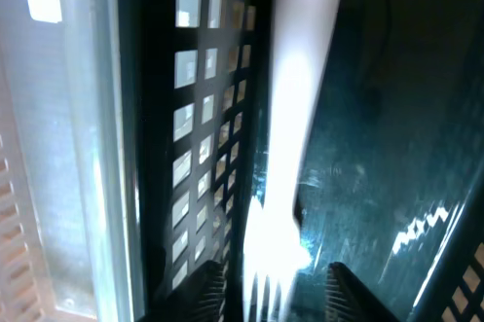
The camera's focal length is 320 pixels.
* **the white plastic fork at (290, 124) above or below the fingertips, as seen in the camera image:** Above.
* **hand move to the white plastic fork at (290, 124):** Right: 1 cm, then up: 3 cm, then forward: 6 cm.
